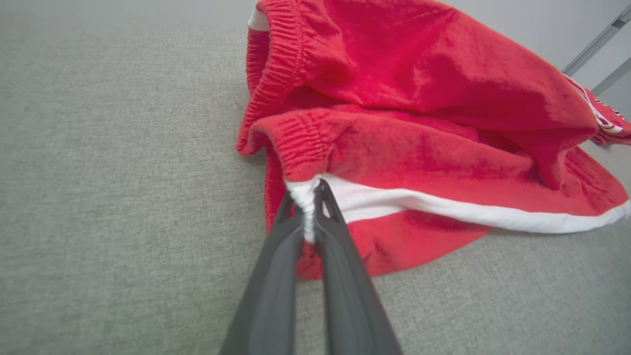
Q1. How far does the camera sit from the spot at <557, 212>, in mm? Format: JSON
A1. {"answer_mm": 175}

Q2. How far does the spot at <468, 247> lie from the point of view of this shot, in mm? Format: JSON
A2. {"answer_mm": 153}

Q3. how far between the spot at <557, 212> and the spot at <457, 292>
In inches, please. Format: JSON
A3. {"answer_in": 5}

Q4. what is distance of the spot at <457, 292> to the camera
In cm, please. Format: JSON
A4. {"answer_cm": 13}

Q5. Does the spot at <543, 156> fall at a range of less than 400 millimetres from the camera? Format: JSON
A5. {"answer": true}

